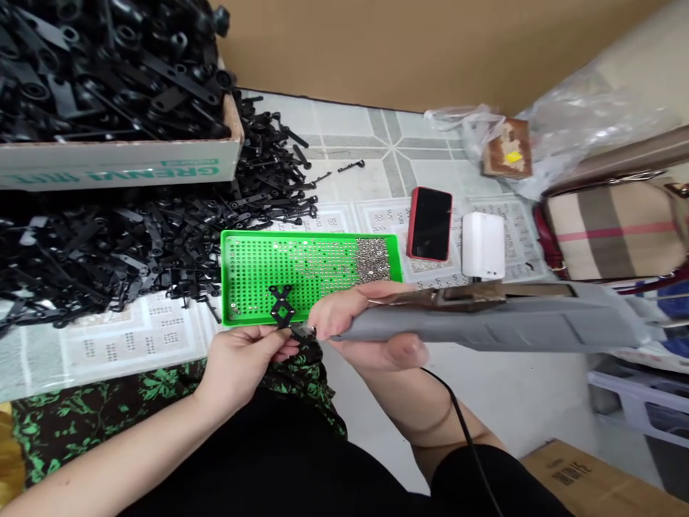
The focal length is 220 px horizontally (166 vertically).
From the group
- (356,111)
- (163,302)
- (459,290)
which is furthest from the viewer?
(356,111)

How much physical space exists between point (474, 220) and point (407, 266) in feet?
0.542

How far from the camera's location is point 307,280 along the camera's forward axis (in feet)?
0.993

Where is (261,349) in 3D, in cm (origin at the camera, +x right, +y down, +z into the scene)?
(-8.1, 11.9, 20.6)

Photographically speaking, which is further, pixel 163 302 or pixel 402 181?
pixel 402 181

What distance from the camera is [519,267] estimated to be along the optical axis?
0.528m

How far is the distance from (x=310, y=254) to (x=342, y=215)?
0.342 feet

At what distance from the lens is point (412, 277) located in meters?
0.401

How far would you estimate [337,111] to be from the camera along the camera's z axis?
15.09 inches

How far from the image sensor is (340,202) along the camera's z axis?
362mm

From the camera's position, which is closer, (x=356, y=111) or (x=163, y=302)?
(x=163, y=302)

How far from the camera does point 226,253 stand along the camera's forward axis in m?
0.259

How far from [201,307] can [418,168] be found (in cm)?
46.9

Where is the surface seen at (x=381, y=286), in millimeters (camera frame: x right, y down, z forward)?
(23, 25, 161)

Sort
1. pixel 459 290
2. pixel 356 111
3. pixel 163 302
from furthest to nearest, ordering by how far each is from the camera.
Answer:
pixel 356 111 → pixel 163 302 → pixel 459 290

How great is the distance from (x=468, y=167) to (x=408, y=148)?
0.445ft

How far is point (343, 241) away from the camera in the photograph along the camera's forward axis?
338mm

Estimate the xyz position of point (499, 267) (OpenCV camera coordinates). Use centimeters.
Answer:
(25.3, 2.0, 45.2)

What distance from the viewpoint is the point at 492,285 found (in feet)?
0.427

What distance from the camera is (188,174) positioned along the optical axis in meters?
0.144

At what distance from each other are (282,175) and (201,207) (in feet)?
0.466

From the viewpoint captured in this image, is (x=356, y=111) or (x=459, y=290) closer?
(x=459, y=290)

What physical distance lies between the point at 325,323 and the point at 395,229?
27.6 cm
